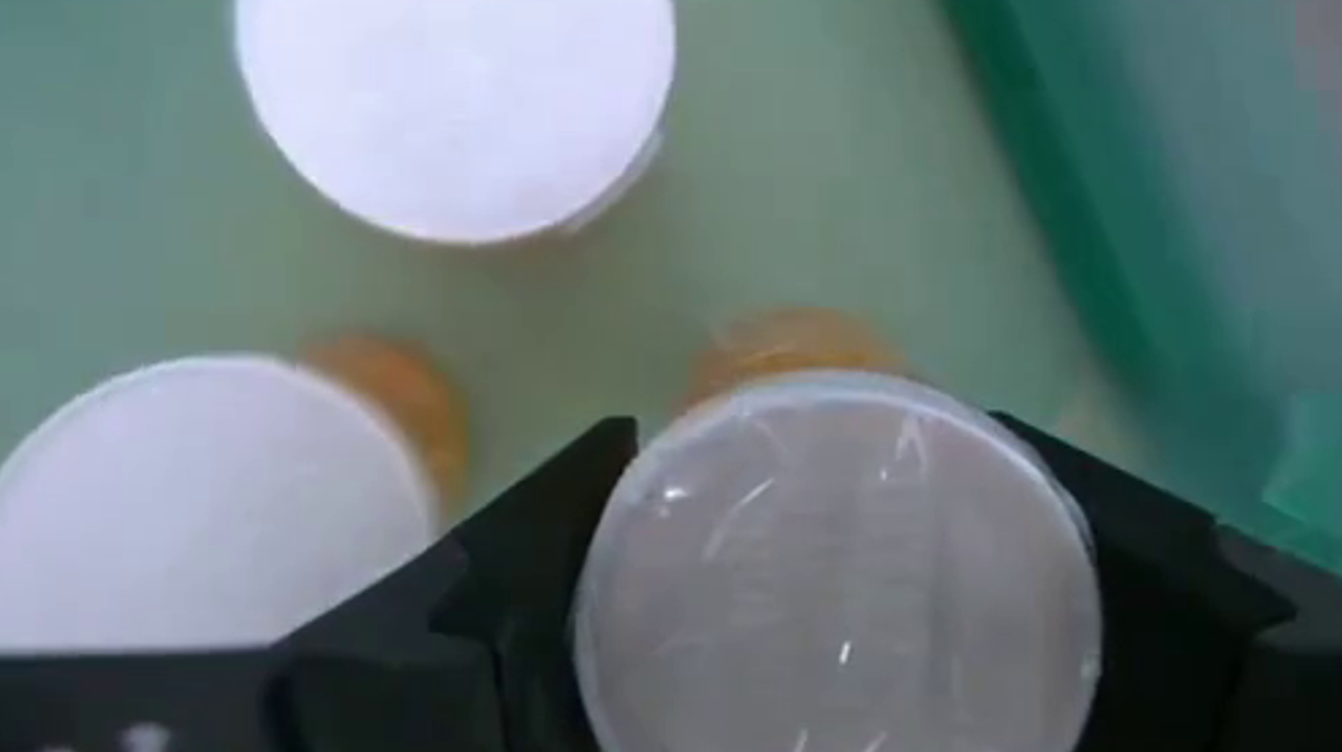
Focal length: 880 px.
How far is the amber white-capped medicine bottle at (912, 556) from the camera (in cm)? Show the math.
Actual size ≈ 4.2 cm
Edge pixels: (588, 556), (1093, 556)
Size in pixels = 1093 − 588 = 505 px
Distance = focal length × actual size / size in pixels = 880 × 4.2 / 505 = 7.3 cm
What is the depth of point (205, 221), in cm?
15.1
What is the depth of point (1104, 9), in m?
0.13
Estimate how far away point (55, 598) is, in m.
0.09
